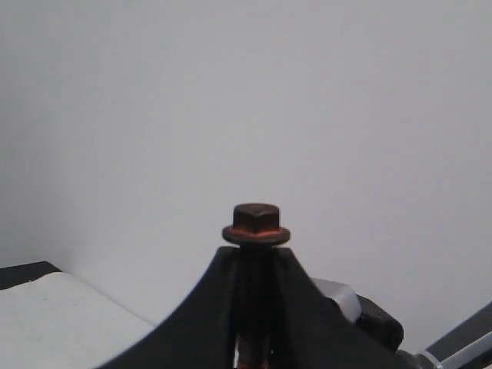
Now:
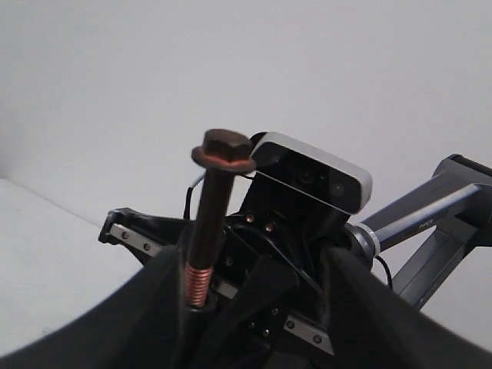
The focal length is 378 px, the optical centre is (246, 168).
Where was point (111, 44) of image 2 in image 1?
[167, 141]
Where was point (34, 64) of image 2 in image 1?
[100, 164]
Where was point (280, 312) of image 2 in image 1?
moved
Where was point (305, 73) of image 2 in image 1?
[354, 157]
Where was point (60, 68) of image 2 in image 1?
[122, 165]
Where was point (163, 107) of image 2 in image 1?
[213, 196]
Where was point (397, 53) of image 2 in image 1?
[452, 131]
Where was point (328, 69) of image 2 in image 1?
[378, 152]
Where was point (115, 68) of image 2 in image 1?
[170, 162]
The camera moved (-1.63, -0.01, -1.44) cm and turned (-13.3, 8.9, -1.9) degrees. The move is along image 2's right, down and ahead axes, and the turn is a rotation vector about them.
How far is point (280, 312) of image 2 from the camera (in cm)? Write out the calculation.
Match in image 1: it moved, so can't triangulate
Depth by eye ≈ 17.9 cm
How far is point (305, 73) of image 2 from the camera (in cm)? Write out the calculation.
Match in image 1: (354, 157)
Lens distortion: small
Without the rotation = (354, 157) rotated by (13.3, -8.9, 1.9) degrees = (297, 71)
Parallax in x = 297 - 305 = -8 px, too small to triangulate
Depth by eye ≈ 63.1 cm
